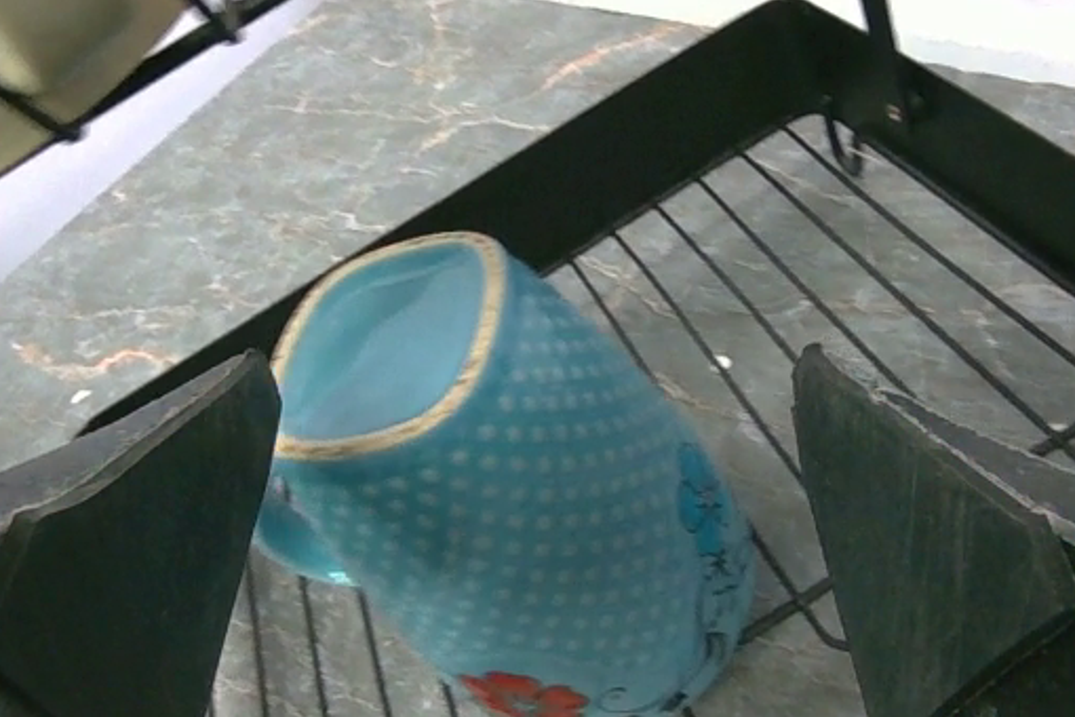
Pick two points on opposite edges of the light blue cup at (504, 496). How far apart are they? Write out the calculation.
Physical size ≈ 6.9 cm
Opposite edges: (405, 637), (614, 340)
Apparent size = √((614 − 405)² + (637 − 340)²) = 363 px
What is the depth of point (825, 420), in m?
0.131
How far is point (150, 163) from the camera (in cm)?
59.7
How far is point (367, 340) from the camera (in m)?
0.171
